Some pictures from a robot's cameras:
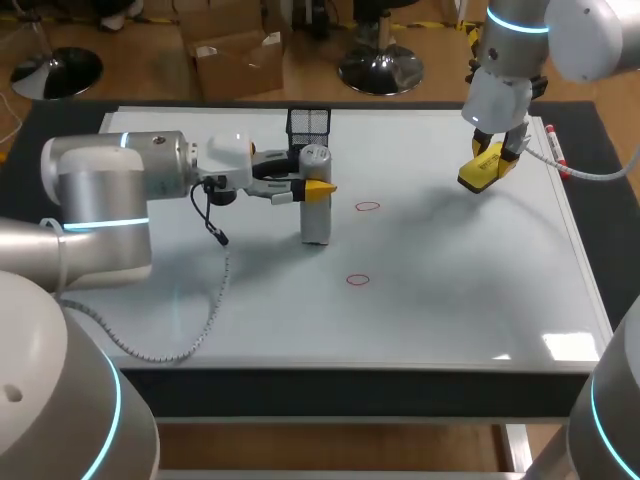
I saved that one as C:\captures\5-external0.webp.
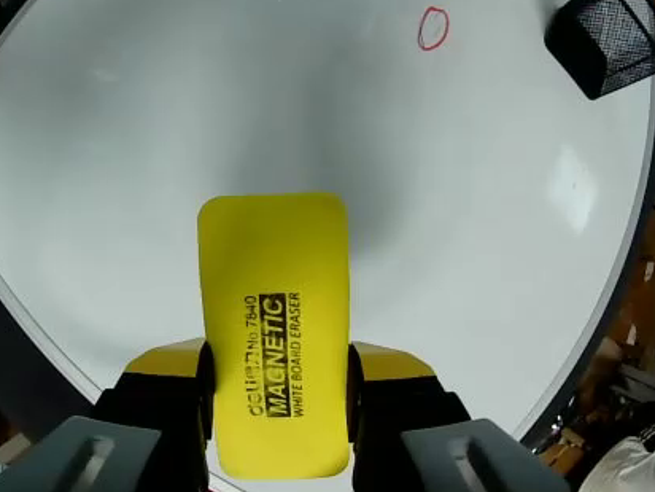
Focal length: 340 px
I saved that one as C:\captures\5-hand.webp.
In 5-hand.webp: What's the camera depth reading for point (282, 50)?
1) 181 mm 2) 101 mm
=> 1
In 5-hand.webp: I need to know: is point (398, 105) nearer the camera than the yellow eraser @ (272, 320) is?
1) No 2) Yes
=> 1
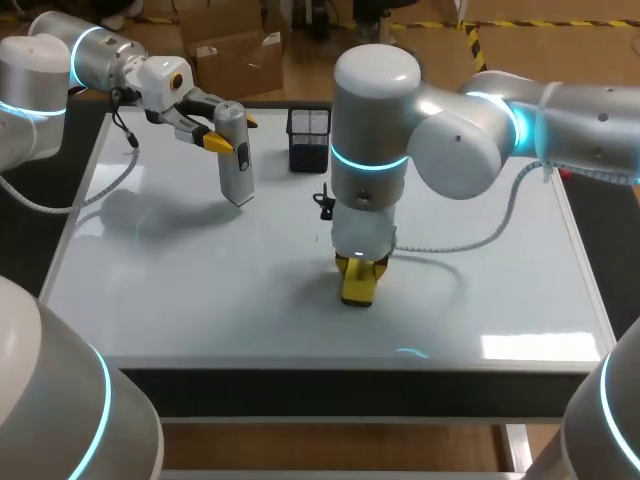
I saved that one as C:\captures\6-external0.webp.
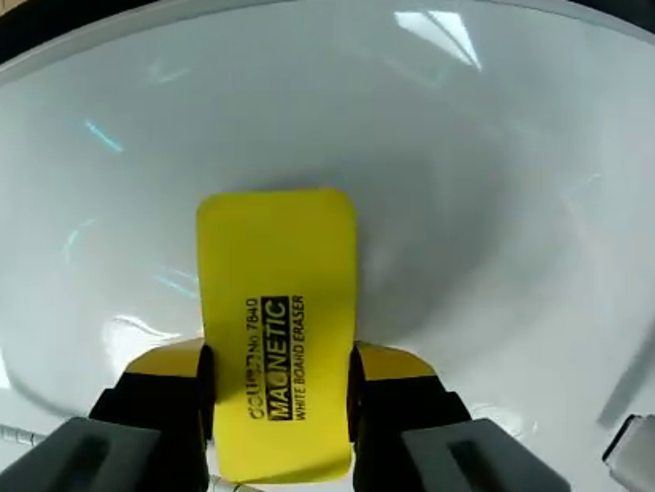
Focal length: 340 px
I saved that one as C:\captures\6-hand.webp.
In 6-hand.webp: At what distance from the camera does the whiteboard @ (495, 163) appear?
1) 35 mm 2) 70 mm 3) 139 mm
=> 3
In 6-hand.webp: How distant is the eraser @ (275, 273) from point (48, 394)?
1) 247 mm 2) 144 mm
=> 2
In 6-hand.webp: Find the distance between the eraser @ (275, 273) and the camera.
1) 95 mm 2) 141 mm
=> 1
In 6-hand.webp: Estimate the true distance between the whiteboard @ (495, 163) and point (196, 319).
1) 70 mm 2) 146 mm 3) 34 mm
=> 2
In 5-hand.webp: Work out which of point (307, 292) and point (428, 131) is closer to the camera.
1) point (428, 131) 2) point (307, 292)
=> 2
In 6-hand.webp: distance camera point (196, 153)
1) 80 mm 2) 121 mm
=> 2
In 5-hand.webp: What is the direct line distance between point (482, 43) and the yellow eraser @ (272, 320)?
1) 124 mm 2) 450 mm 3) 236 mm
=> 3
